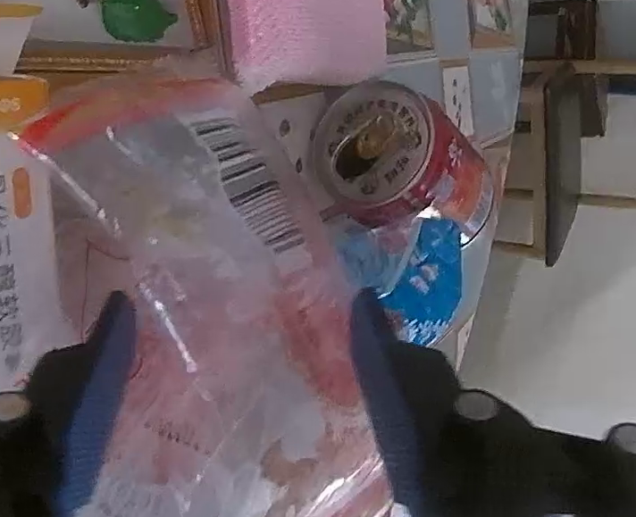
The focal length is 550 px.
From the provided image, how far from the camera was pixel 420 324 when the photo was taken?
0.782 ft

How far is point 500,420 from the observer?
0.079m

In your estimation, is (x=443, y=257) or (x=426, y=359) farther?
(x=443, y=257)

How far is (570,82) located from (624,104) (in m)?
0.847

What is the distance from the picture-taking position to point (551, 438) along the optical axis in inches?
3.04

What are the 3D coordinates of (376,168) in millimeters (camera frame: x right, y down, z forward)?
(25, -38, 231)

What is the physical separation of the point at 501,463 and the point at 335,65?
18.1cm

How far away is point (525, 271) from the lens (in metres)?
1.733

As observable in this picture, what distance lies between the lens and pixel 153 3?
162 millimetres

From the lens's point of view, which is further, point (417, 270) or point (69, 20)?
point (417, 270)

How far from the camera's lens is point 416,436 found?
3.14 inches

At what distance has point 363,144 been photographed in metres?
0.236

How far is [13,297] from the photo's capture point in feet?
0.367

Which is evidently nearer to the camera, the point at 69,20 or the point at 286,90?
the point at 69,20

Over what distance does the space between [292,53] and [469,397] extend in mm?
149

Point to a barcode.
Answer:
(247,183)

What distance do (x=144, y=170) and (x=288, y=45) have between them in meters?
0.089

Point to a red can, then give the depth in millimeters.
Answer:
(386,155), 230 millimeters

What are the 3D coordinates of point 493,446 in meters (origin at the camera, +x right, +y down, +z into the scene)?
(0.026, 0.028, 0.074)
